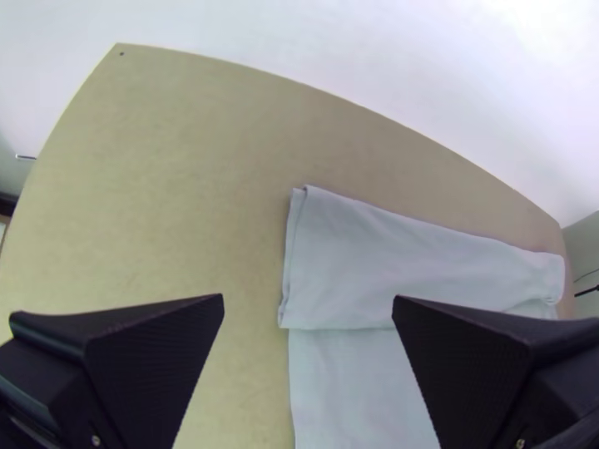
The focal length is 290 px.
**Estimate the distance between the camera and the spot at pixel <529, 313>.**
15.9 in

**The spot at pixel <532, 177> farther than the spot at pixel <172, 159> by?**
10.9 in

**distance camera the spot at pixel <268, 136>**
12.4 in

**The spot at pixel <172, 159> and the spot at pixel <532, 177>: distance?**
29.9 in

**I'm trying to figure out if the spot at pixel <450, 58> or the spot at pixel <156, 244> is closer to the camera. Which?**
the spot at pixel <156, 244>

